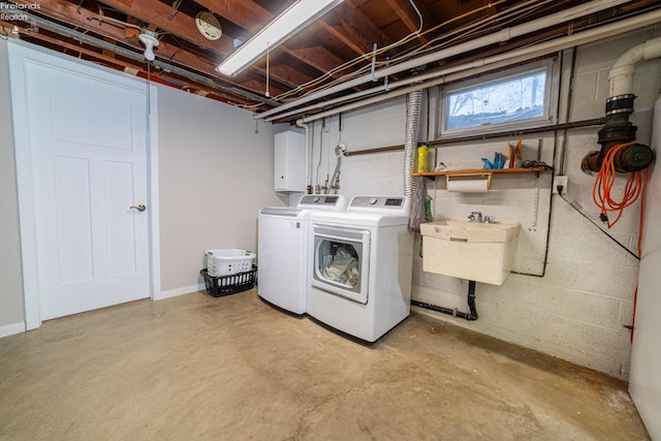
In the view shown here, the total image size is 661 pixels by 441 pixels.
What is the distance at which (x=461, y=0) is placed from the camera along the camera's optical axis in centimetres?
182

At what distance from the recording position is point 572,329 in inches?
76.2

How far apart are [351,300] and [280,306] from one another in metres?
0.93

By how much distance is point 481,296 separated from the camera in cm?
233

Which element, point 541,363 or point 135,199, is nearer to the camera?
point 541,363

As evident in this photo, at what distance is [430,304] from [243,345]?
6.06 feet

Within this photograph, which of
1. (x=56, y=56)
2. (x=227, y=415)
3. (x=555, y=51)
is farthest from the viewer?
(x=56, y=56)

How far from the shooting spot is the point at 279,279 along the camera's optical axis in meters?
2.70

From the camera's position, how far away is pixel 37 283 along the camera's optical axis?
2262mm

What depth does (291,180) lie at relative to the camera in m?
3.74

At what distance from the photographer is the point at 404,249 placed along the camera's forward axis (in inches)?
94.3

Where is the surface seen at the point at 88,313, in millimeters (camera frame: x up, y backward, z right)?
(-929, -2537, -2422)

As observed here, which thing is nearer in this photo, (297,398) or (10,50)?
(297,398)

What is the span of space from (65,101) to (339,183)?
2.86 meters

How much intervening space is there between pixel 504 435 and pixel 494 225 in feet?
4.52

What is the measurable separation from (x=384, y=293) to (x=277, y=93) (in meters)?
2.76

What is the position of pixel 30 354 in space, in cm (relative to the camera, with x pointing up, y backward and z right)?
(-99, -187, -221)

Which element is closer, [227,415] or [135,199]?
[227,415]

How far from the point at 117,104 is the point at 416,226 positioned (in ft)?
10.8

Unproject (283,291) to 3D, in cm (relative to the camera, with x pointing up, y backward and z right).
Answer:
(-75, -266, -49)

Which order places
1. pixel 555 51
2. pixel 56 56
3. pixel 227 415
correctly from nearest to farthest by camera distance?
pixel 227 415 → pixel 555 51 → pixel 56 56

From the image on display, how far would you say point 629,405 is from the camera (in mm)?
1540

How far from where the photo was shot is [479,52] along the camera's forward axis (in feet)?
6.96
